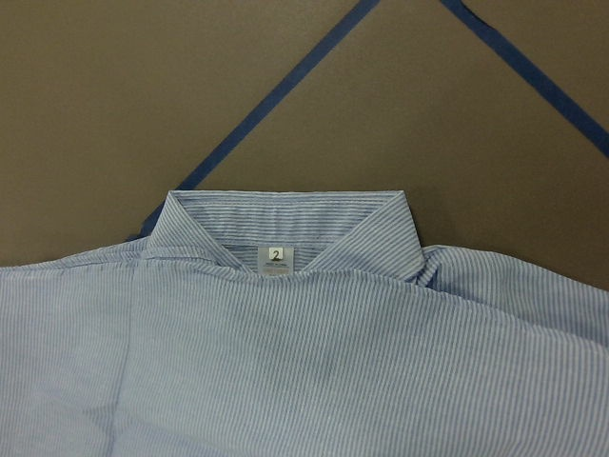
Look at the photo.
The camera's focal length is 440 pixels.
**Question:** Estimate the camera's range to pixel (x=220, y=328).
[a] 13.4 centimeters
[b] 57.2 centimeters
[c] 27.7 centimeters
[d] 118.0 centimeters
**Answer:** [c]

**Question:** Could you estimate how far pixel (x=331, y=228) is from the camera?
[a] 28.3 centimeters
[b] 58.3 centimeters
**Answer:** [a]

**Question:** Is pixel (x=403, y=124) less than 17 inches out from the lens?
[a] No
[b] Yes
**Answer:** [b]

